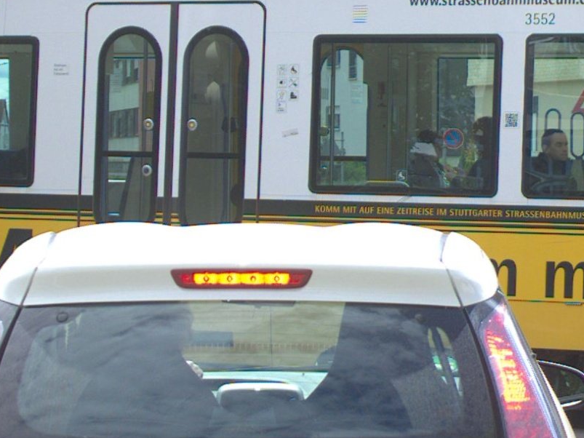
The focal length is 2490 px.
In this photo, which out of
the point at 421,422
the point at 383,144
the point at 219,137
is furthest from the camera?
the point at 383,144

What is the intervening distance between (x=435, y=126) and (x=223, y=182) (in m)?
1.78

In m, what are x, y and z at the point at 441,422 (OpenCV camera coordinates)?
(0.30, 0.41, 5.08)

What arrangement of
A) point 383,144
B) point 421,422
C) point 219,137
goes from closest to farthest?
point 421,422
point 219,137
point 383,144

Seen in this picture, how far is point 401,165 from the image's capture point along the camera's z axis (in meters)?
20.8

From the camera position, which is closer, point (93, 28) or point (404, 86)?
point (93, 28)

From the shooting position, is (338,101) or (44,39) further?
(338,101)

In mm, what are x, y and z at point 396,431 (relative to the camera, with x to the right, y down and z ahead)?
(212, 427, 5045)

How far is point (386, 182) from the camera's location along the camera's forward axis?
2066cm

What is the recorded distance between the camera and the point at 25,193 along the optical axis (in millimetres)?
19733

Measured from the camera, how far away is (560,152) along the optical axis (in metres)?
20.3

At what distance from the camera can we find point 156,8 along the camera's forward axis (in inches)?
758

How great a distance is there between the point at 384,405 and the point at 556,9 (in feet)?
43.2

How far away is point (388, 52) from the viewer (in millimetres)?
20976

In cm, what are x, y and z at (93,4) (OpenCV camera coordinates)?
(-155, -166, 1952)

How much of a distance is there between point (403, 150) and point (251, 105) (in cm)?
224

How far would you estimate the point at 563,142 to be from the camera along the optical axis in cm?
2057

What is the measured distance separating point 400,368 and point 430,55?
52.3 ft

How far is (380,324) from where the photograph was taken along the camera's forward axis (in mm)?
5223

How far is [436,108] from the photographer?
18.2 meters

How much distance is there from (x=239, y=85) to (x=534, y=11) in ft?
7.92

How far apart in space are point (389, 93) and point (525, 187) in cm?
326

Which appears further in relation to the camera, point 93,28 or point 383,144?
point 383,144
